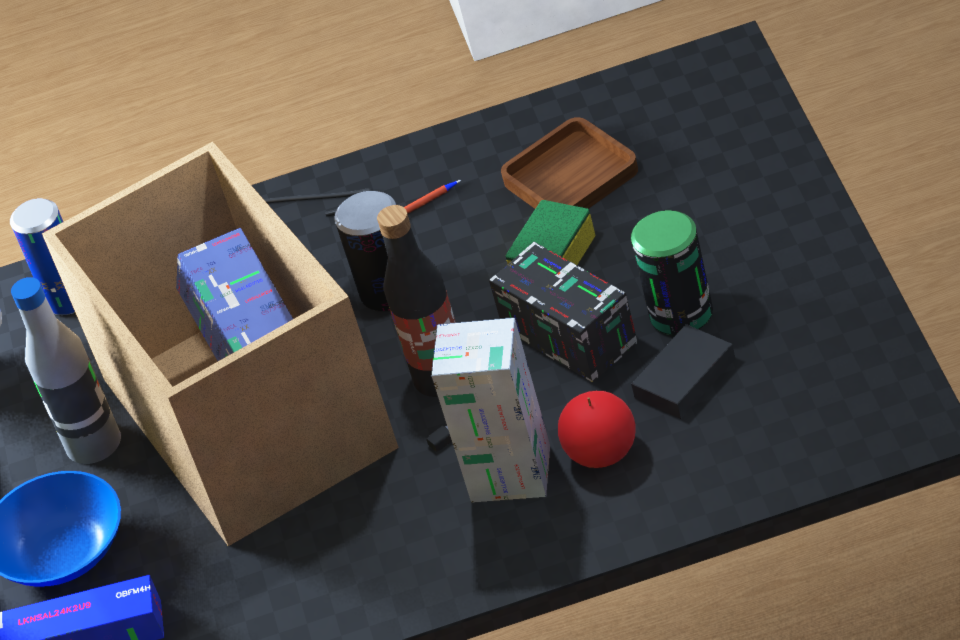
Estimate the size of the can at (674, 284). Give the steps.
Physical size ≈ 12.1 cm
Edge pixels: (658, 212), (684, 325)
Size in pixels = √((684 - 658)² + (325 - 212)²) = 116 px
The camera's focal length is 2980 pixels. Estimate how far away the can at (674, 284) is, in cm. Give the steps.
Depth = focal length × physical size / size in pixels = 2980 × 12.1 / 116 = 310.8 cm
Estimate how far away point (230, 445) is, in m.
2.905
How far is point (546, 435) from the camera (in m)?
2.971
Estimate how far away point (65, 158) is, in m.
4.519
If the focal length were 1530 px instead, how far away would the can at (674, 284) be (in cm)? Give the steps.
Depth = focal length × physical size / size in pixels = 1530 × 12.1 / 116 = 159.6 cm
